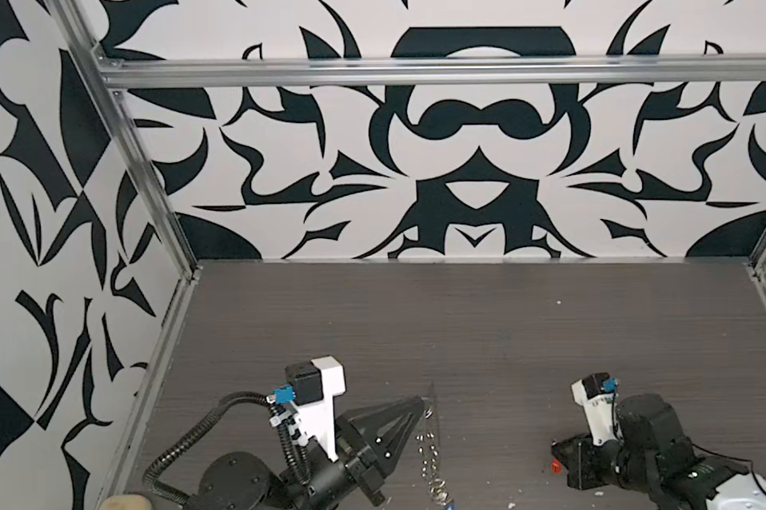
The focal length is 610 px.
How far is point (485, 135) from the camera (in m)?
1.06
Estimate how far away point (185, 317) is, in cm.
118.7
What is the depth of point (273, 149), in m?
1.08
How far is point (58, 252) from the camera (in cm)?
87.7
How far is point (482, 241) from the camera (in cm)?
123.7
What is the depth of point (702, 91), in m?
1.00
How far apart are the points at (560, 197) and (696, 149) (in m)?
0.25
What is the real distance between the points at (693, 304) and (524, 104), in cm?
52.1
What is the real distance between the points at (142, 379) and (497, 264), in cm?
71.7
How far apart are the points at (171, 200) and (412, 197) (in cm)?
46.0
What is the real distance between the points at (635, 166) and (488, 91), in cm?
31.8
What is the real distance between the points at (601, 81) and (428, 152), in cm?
31.4
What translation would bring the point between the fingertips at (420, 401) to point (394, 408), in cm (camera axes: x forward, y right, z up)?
-2.2, -2.4, -0.4
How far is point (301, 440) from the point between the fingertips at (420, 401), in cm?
13.0
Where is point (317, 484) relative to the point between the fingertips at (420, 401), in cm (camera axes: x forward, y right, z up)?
-6.4, -9.2, -6.8
